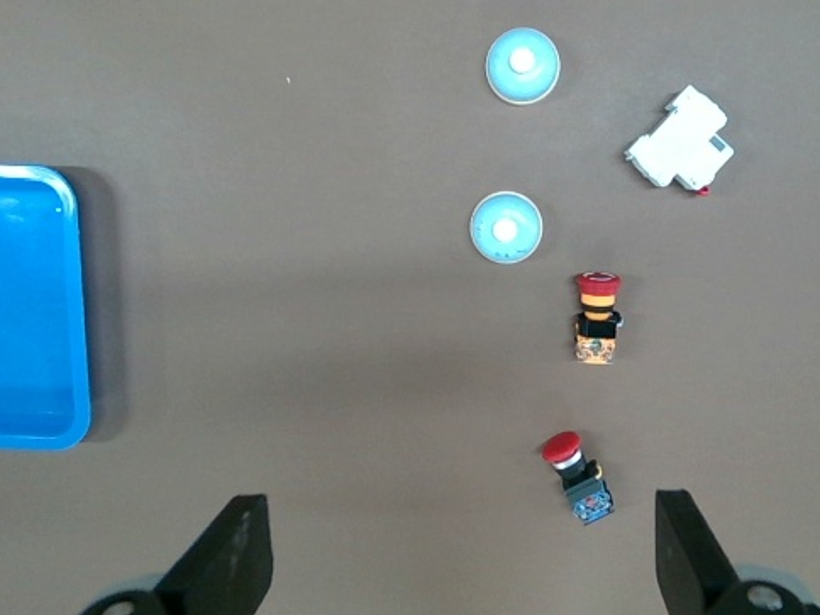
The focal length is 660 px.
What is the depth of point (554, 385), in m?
0.605
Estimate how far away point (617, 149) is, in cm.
57.6
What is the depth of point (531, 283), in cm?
59.5
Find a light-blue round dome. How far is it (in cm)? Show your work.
Position in the image: (522, 58)
Edge pixels: (523, 27), (523, 104)
Apparent span = 104 − 27 = 77 px
True span ≈ 6.2 cm
Distance = focal length × true span / apparent span = 660 × 6.2 / 77 = 53.1 cm
